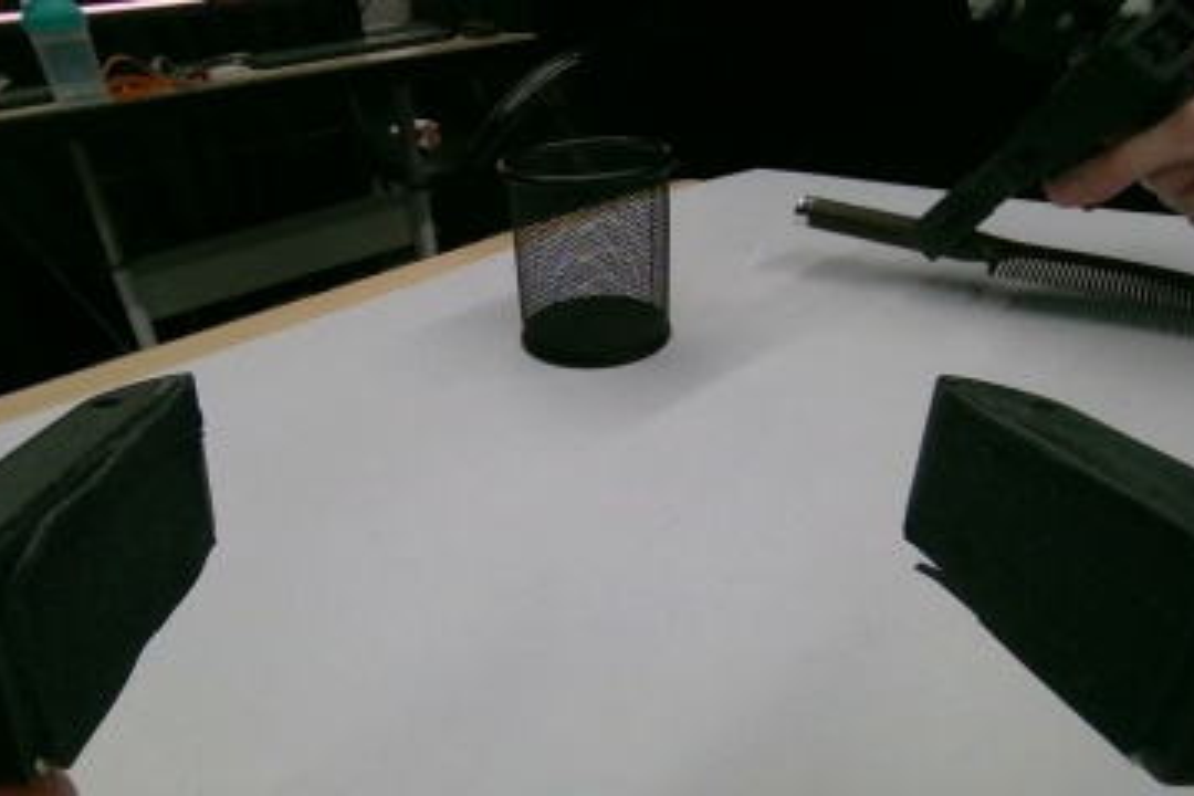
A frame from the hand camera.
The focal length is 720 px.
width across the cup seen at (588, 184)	3.1 in
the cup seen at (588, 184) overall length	4.7 in
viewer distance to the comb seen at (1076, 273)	14.8 in
